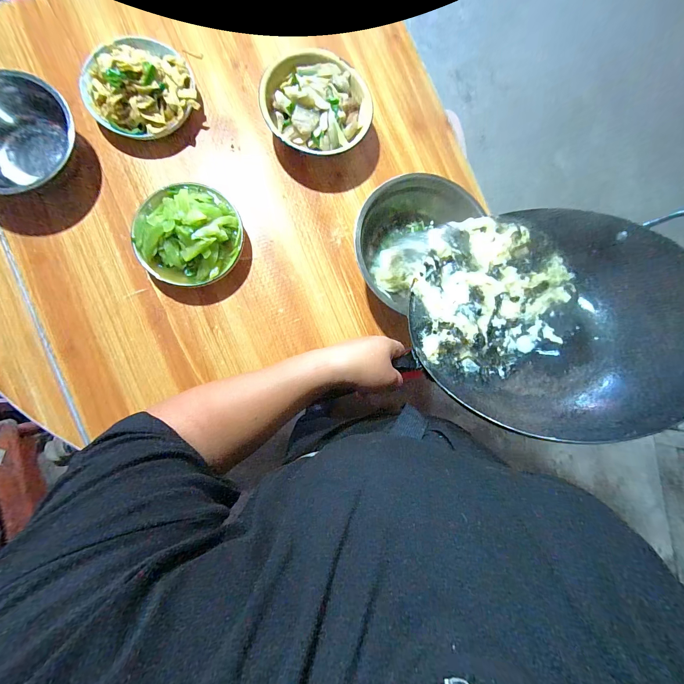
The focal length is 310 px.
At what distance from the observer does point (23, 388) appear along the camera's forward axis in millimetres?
501

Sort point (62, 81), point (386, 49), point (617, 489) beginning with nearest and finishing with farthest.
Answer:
point (62, 81), point (386, 49), point (617, 489)

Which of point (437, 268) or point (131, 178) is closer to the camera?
point (437, 268)

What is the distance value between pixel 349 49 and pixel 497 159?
1.199 meters

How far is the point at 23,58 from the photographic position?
0.554 metres

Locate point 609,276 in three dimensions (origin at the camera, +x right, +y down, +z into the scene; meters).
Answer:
(0.385, -0.094, 0.441)

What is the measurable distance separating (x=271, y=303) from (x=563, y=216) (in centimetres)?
48.1

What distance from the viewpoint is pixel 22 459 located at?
2.540ft

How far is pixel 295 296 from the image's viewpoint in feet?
1.830

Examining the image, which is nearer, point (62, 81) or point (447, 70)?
point (62, 81)

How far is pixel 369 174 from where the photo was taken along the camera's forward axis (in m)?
0.603

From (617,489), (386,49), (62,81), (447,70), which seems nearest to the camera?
(62,81)

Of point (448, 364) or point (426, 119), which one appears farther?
point (426, 119)

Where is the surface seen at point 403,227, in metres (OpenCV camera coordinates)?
(0.120, -0.223, 0.599)

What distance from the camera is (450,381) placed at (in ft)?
1.433

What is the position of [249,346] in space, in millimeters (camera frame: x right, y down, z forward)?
(-163, 7, 539)

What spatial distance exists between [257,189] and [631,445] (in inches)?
71.16

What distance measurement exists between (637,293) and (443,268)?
25.7 cm

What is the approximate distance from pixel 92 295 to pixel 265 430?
0.449 meters

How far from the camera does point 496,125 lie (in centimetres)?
145.1

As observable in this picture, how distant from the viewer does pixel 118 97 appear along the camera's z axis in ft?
1.641

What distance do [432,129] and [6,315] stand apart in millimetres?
852

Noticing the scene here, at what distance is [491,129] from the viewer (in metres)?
1.465
